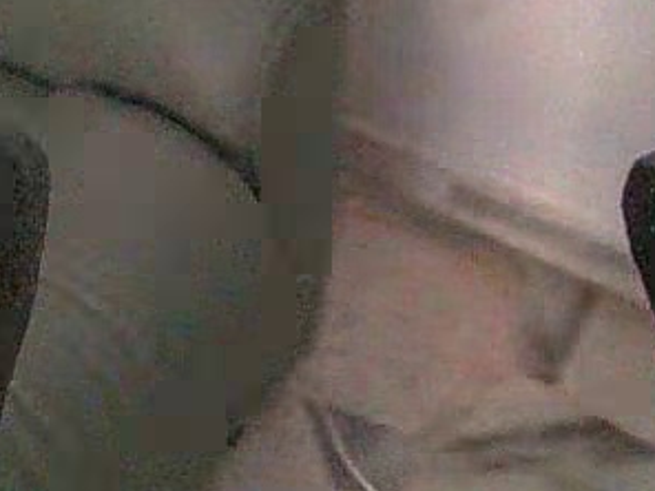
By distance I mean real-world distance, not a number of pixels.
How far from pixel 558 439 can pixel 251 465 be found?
12.93 inches

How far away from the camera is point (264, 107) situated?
68.5 centimetres

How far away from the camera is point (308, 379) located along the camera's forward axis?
1.055 meters

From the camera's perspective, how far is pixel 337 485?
37.87 inches

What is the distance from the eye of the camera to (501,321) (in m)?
1.132

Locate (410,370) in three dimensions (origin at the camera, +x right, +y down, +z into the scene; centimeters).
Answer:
(9.4, 14.0, 107.2)

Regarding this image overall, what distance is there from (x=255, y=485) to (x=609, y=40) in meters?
0.605

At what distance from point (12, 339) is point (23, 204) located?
0.016m

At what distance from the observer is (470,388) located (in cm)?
105.6

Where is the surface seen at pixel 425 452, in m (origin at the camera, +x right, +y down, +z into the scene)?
(0.102, 0.213, 0.992)

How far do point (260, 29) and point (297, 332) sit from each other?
341mm

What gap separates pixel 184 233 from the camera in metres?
0.640

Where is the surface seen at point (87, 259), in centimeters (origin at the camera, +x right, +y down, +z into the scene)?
(-16.0, 0.9, 59.9)

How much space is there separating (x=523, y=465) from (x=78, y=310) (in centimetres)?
57.1

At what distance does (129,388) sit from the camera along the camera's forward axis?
60.9 centimetres

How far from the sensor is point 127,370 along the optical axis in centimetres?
60.4

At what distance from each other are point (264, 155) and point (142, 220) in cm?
12.7

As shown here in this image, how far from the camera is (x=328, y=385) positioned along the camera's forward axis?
105.1cm
